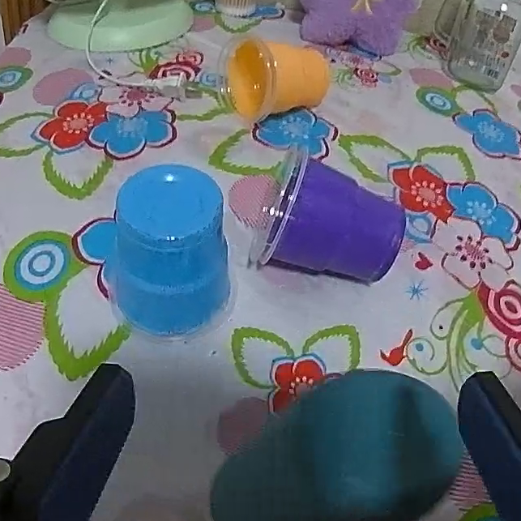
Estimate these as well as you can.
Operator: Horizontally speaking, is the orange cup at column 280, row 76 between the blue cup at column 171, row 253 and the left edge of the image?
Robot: No
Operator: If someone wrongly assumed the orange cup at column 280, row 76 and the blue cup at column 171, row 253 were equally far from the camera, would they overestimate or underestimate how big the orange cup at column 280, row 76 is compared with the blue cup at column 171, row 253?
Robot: Underestimate
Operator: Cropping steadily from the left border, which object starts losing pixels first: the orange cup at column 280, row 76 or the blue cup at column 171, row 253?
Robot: The blue cup
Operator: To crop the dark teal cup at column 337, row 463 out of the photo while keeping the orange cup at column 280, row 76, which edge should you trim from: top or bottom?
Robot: Bottom
